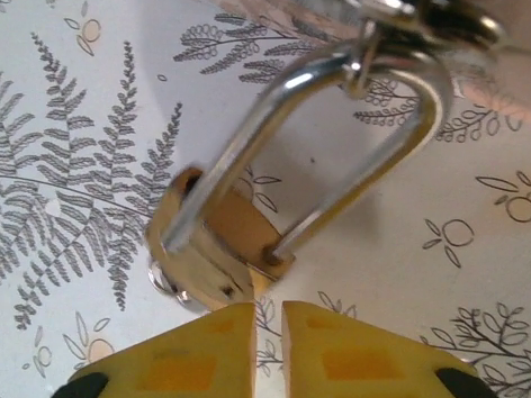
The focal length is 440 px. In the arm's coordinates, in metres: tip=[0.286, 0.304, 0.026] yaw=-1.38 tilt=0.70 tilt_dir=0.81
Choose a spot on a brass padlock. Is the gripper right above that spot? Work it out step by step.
Brass padlock: at (210, 252)
Spot straight below the gripper: (293, 310)
Gap right in the picture ≈ -0.011 m
Gap up in the picture ≈ 0.015 m
Picture right, in the arm's axes = (cos(yaw), sin(yaw)) = (cos(-1.38), sin(-1.38)) = (0.190, -0.982)
Picture up, in the arm's axes = (-sin(yaw), cos(yaw)) = (0.982, 0.190)
Move = gap right × picture right + gap up × picture up = -0.011 × (0.190, -0.982) + 0.015 × (0.982, 0.190) = (0.013, 0.014) m
New position = tip + move = (0.286, 0.304) + (0.013, 0.014) = (0.299, 0.318) m
Length of the move = √(0.013² + 0.014²) = 0.019 m
Lined up (within 0.02 m)? 0.019 < 0.02, so yes
